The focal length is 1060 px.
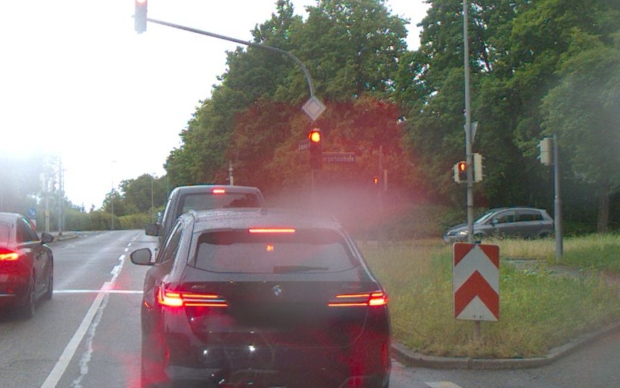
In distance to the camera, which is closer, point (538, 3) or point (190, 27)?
point (190, 27)

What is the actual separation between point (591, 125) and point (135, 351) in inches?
739

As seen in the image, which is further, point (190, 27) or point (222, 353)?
point (190, 27)

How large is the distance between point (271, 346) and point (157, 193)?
1278 millimetres

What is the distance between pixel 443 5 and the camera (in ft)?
179

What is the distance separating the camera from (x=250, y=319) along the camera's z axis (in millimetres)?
7181

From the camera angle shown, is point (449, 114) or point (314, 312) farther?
point (449, 114)

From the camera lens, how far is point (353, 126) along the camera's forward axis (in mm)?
61891

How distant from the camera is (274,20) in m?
73.1

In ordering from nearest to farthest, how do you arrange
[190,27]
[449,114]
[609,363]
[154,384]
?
[154,384]
[609,363]
[190,27]
[449,114]

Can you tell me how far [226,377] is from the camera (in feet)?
23.7

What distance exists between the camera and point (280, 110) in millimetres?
75510

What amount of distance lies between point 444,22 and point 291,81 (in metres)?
12.8

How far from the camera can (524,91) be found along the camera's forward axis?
48.8 metres

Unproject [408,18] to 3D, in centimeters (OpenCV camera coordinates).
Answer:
(597, -1026, 6620)

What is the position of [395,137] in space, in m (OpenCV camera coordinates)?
(4.93, -3.18, 63.20)

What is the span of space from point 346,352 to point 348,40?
6193 cm

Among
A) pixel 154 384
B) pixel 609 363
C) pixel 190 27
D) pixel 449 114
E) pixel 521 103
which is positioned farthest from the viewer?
pixel 521 103

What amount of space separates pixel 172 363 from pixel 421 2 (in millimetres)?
52698

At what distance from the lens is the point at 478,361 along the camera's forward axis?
7381 mm

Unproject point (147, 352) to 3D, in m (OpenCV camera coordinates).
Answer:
(-1.12, 1.03, 7.20)

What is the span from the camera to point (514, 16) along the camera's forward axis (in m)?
53.7

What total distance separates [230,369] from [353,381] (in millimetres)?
859
